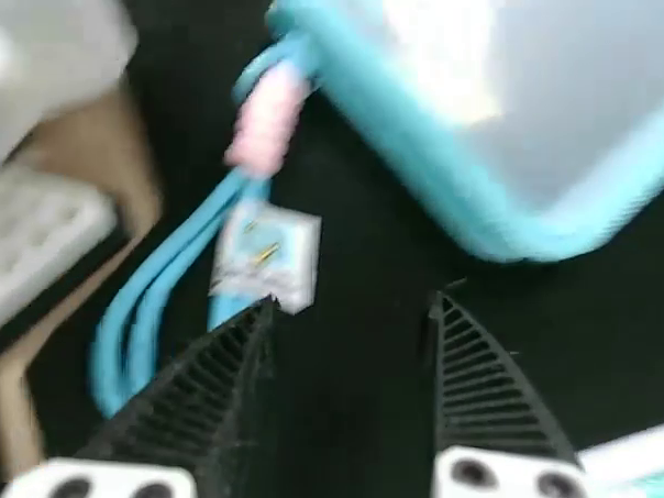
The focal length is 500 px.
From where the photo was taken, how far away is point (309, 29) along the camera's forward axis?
6.33 inches

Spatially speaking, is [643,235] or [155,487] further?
[643,235]

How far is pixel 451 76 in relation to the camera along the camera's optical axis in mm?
182

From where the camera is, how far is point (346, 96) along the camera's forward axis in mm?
170

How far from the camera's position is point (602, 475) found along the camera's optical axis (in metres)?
0.162

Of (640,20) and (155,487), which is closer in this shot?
(155,487)

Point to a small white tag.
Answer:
(266, 261)

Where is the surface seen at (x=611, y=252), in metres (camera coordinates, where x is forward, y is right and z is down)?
(0.178, 0.098, 0.001)

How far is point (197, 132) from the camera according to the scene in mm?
169

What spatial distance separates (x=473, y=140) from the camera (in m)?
0.179

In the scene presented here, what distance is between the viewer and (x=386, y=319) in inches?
6.51

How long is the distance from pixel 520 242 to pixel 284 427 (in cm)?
9.3

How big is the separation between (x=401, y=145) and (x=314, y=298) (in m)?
0.058

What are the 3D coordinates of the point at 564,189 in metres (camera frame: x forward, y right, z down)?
(0.180, 0.083, -0.021)

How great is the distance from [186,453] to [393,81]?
0.399 feet

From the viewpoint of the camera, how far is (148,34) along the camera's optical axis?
0.174 metres
